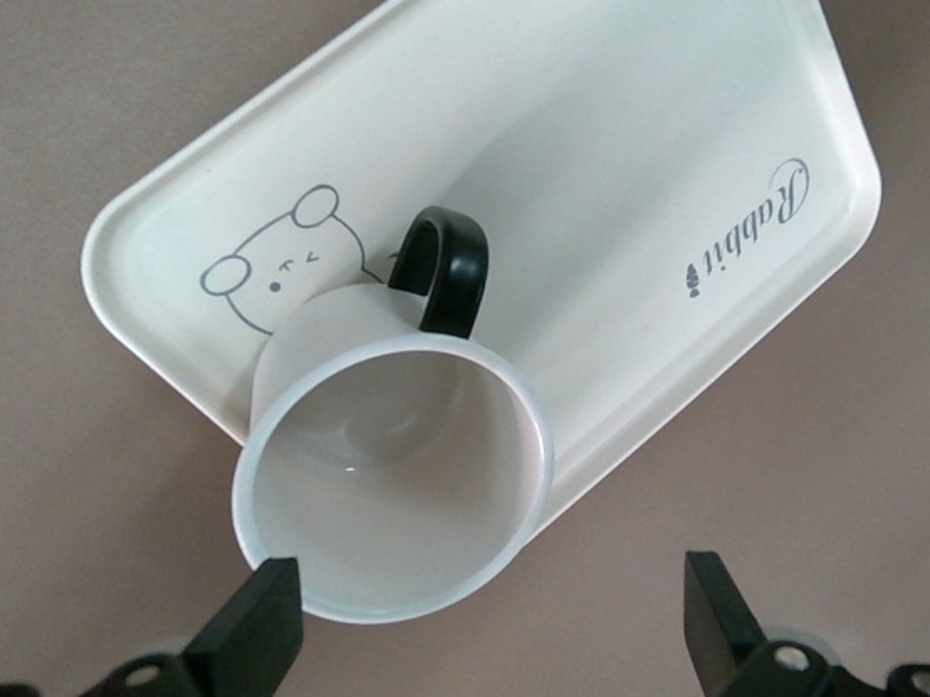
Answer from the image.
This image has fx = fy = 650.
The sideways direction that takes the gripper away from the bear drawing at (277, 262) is right.
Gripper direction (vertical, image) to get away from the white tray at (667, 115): down.
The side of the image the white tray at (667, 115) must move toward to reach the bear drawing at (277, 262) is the left.
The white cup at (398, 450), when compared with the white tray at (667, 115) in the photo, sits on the left.
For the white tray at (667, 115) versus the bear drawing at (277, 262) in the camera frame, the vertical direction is up.
